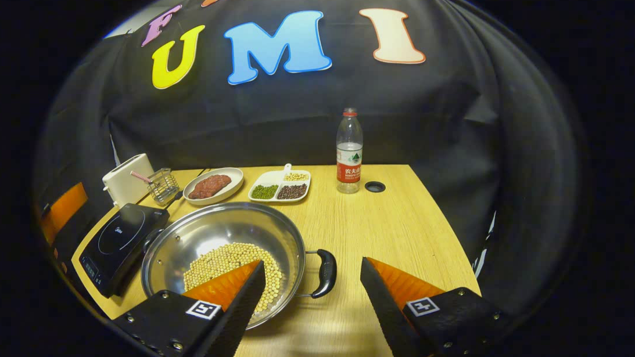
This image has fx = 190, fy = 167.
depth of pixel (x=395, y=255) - 27.1 centimeters.
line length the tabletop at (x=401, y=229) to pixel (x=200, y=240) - 39.6 centimeters.
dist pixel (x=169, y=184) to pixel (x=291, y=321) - 61.3 centimeters.
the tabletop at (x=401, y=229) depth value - 32.6 centimeters.
